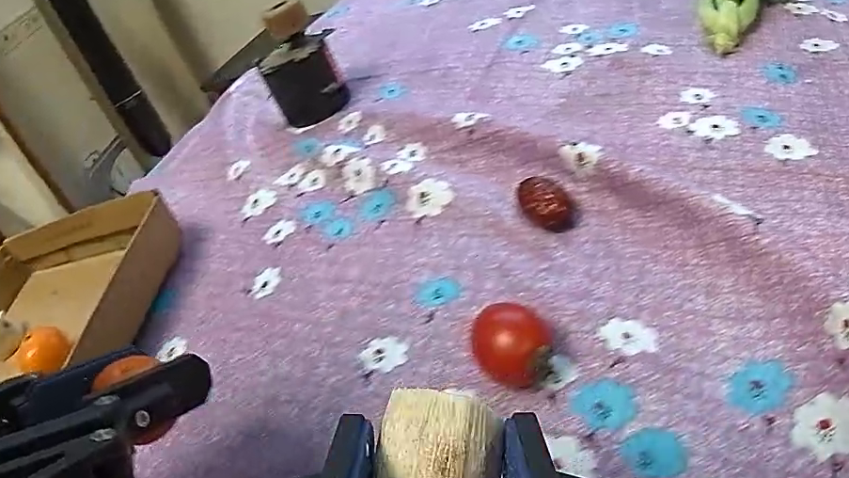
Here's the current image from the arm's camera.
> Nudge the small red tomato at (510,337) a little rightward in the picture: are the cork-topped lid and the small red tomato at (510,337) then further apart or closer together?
further apart
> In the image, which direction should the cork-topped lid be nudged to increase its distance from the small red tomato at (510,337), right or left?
left
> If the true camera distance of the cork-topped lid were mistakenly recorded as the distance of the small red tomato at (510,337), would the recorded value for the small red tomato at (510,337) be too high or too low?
too high
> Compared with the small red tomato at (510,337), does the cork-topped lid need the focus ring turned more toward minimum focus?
no
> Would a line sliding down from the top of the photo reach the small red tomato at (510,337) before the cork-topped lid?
no
